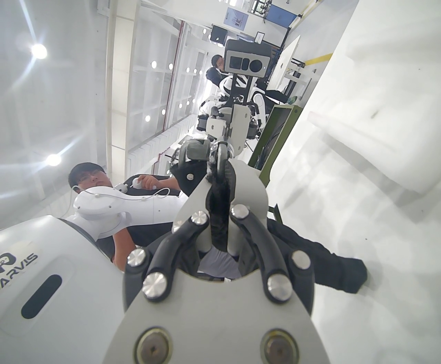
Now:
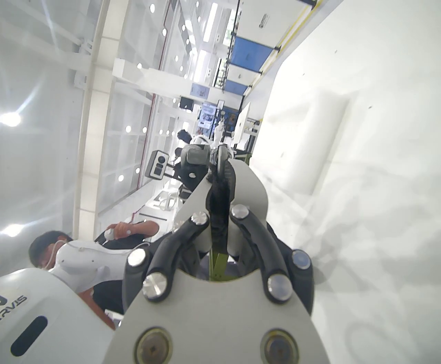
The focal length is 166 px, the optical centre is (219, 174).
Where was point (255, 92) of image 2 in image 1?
[306, 25]
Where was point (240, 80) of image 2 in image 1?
[289, 6]
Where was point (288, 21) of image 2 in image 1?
out of view
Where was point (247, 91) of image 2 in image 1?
[294, 22]
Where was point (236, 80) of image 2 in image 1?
[283, 6]
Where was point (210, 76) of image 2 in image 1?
[250, 1]
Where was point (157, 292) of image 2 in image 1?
on the gripper
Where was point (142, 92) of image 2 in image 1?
[169, 19]
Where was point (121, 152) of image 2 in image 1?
[147, 91]
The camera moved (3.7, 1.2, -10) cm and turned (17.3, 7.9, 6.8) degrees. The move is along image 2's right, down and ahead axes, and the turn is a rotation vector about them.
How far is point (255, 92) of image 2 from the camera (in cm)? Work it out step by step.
Same point in image 1: (306, 25)
Lens distortion: too large to triangulate
Estimated depth ≈ 503.0 cm
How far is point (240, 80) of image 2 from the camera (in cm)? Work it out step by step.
Same point in image 1: (289, 6)
Lens distortion: too large to triangulate
Estimated depth ≈ 538.3 cm
